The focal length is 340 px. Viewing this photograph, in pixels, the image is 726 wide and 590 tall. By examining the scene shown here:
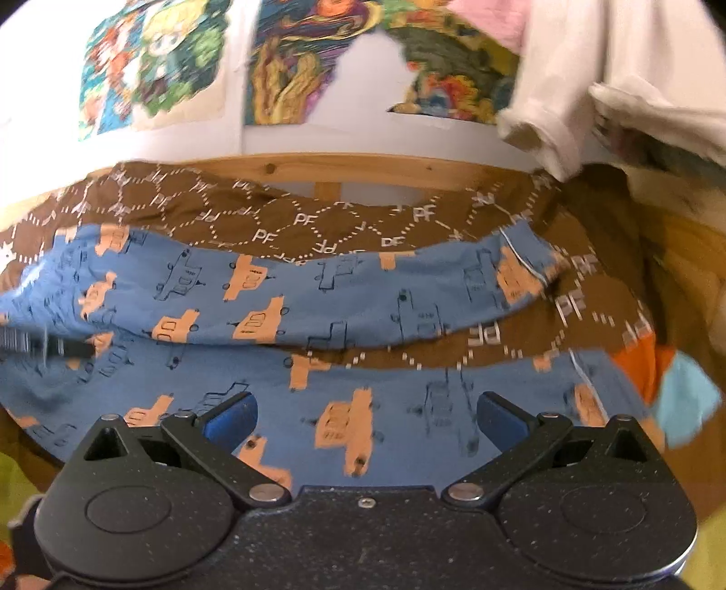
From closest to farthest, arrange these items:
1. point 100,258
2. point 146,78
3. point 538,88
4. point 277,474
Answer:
1. point 277,474
2. point 538,88
3. point 100,258
4. point 146,78

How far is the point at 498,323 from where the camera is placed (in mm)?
310

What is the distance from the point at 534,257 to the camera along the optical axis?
0.320 metres

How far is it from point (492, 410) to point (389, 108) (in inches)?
24.37

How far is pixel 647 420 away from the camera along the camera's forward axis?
17.0cm

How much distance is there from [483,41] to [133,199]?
706mm

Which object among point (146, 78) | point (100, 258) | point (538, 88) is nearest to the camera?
point (538, 88)

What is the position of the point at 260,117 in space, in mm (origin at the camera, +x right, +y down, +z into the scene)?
(-215, -391, 577)

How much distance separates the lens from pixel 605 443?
0.208 feet

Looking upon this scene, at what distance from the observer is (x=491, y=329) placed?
0.310 m

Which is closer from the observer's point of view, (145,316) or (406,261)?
(145,316)

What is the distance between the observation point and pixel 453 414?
0.251 m

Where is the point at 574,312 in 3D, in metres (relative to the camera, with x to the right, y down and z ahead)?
(0.201, 0.001, 0.286)

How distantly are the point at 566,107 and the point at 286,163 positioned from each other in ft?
1.526

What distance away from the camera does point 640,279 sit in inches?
12.37

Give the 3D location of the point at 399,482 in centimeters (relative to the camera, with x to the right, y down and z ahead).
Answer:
(2.0, 10.7, 19.4)

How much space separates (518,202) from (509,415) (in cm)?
43.5

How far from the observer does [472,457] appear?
0.687 feet

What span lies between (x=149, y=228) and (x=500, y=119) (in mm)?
518

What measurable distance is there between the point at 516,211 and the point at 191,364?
46.2cm

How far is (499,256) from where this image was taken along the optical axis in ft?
1.147

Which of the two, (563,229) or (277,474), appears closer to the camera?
(277,474)
